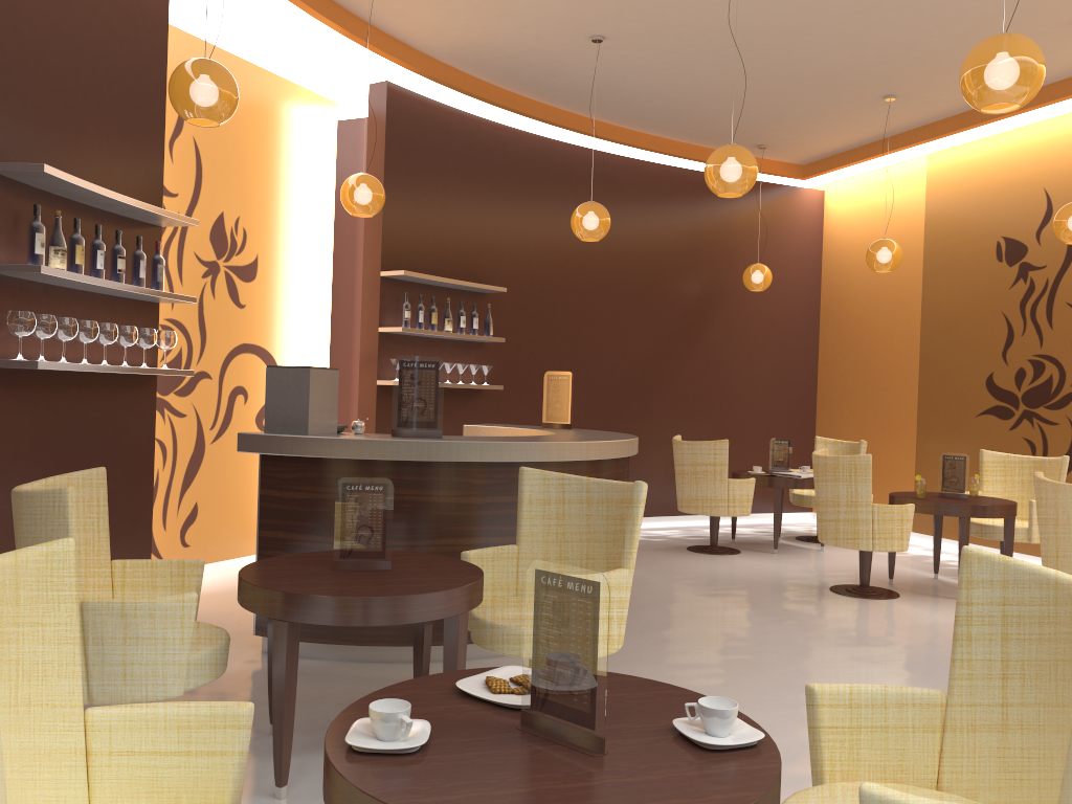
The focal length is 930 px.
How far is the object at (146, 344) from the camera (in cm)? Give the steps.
Endpoints: (148, 327), (145, 368)
Actual span ≈ 22.7 cm
Apparent span = √((148 − 145)² + (368 − 327)²) = 41 px
Depth = focal length × actual span ÷ apparent span = 930 × 22.7 ÷ 41 = 514.9 cm
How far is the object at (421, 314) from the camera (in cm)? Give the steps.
Endpoints: (421, 294), (419, 329)
Actual span ≈ 29.0 cm
Apparent span = √((421 − 419)² + (329 − 294)²) = 35 px
Depth = focal length × actual span ÷ apparent span = 930 × 29.0 ÷ 35 = 770.6 cm
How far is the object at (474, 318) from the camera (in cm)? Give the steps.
Endpoints: (474, 302), (474, 335)
Actual span ≈ 28.9 cm
Apparent span = 335 − 302 = 33 px
Depth = focal length × actual span ÷ apparent span = 930 × 28.9 ÷ 33 = 814.5 cm
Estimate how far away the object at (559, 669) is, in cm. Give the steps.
Endpoints: (573, 567), (561, 744)
Actual span ≈ 34.0 cm
Apparent span = √((573 − 561)² + (744 − 567)²) = 177 px
Depth = focal length × actual span ÷ apparent span = 930 × 34.0 ÷ 177 = 178.6 cm
